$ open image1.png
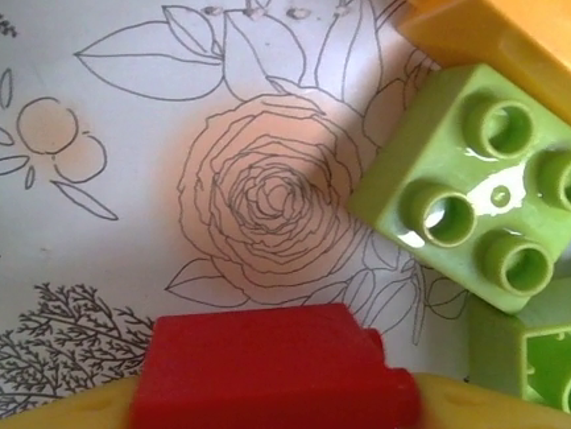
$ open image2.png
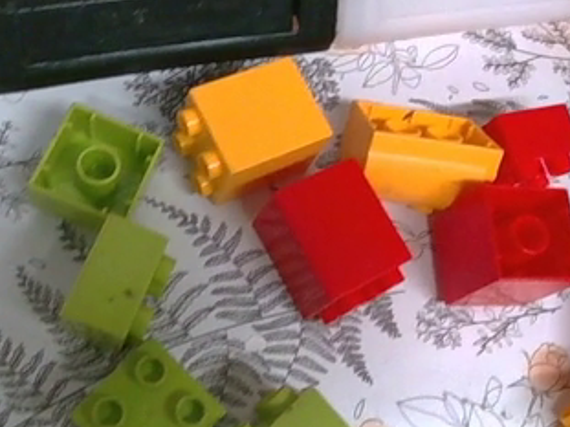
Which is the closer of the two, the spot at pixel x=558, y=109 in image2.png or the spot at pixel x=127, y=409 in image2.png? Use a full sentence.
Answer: Of the spot at pixel x=127, y=409 in image2.png and the spot at pixel x=558, y=109 in image2.png, the one nearer the lens is the spot at pixel x=127, y=409 in image2.png.
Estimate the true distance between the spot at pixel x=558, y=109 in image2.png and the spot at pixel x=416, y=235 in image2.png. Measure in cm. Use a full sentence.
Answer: distance from the spot at pixel x=558, y=109 in image2.png to the spot at pixel x=416, y=235 in image2.png is roughly 7.0 centimeters
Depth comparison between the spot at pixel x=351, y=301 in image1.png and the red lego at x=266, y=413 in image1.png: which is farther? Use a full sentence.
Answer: Of the spot at pixel x=351, y=301 in image1.png and the red lego at x=266, y=413 in image1.png, the one with the larger depth is the spot at pixel x=351, y=301 in image1.png.
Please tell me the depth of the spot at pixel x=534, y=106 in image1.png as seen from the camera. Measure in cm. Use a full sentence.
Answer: The spot at pixel x=534, y=106 in image1.png appears at a camera distance of 8.3 centimeters.
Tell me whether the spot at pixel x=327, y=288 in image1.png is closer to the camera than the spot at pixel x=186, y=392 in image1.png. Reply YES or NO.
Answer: NO
